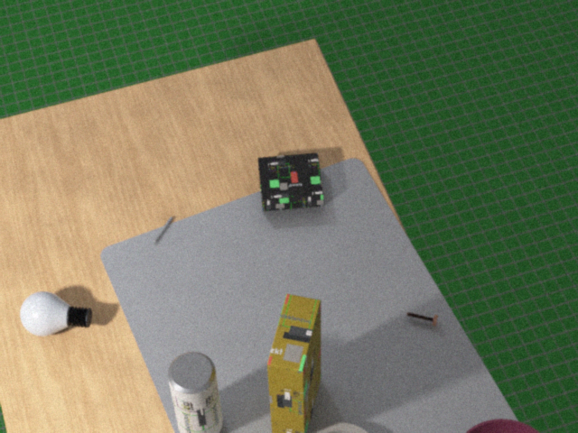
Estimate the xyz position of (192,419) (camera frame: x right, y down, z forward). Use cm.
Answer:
(-10.9, 23.0, 143.0)

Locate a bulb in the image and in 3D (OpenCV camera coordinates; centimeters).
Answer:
[51, 314], at (-29.0, 12.0, 154.0)

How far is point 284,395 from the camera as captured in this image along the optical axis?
4.550 feet

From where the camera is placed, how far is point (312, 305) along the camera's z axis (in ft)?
4.52

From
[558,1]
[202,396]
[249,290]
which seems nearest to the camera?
[202,396]

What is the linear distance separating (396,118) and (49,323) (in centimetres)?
149.4

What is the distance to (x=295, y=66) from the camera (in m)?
1.83

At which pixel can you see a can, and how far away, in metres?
(195,393), 1.380 metres

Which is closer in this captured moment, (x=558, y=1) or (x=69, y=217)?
(x=69, y=217)

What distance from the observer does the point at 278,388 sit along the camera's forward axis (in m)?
1.38

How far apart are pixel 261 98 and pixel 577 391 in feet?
3.44

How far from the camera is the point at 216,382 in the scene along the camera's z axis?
140.6 cm

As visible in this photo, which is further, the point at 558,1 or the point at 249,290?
the point at 558,1

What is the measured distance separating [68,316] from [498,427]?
1.755 feet

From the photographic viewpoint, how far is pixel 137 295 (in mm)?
1607

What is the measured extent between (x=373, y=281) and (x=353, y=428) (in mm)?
221

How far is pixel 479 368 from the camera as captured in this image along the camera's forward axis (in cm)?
153.7

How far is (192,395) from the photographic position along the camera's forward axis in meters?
1.38

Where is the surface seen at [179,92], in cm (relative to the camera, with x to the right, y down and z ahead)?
(-15.7, -17.8, 180.4)
